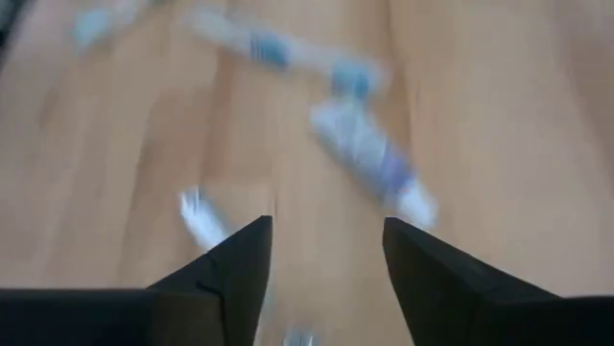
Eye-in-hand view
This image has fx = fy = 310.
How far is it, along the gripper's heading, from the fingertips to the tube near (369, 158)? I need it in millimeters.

80

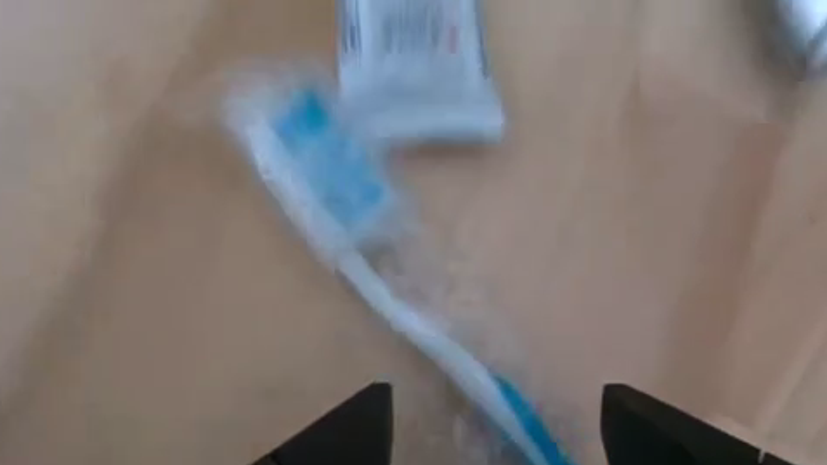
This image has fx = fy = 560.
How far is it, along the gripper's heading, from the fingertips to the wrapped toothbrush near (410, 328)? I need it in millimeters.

19

